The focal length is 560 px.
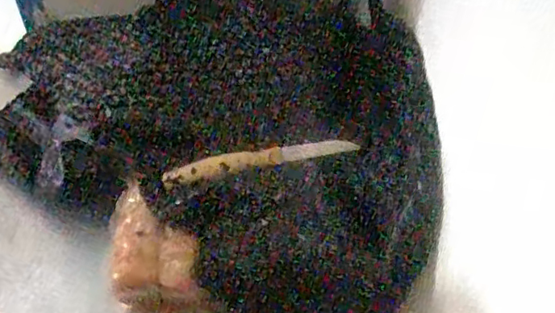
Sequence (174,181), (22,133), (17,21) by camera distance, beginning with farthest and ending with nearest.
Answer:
(17,21)
(22,133)
(174,181)

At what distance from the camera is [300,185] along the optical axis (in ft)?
1.491

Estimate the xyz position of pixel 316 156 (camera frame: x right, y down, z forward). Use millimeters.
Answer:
(32, 0, 457)

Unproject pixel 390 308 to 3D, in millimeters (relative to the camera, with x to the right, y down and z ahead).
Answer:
(95, 127, 469)

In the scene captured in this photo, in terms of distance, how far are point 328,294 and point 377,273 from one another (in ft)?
0.144

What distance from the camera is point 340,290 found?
0.471 metres

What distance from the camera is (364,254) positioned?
466 mm

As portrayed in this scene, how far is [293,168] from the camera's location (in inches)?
17.89

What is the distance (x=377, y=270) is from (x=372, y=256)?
0.013m

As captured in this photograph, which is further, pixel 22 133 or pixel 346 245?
pixel 22 133

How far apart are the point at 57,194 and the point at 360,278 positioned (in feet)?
1.030

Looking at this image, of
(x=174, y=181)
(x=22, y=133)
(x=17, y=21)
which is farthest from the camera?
(x=17, y=21)

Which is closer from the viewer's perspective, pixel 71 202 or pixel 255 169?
pixel 255 169

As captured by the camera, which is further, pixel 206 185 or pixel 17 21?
pixel 17 21

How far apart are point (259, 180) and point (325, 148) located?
0.196 feet

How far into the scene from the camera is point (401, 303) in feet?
1.540

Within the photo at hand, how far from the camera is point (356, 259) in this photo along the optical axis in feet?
1.532

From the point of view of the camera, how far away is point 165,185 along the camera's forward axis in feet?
1.451

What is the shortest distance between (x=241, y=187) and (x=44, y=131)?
0.238m

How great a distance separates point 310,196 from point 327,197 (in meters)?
0.015

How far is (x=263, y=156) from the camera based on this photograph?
0.453 metres

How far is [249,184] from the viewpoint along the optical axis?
0.446 meters

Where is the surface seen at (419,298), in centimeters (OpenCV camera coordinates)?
(11.8, 11.8, 46.7)
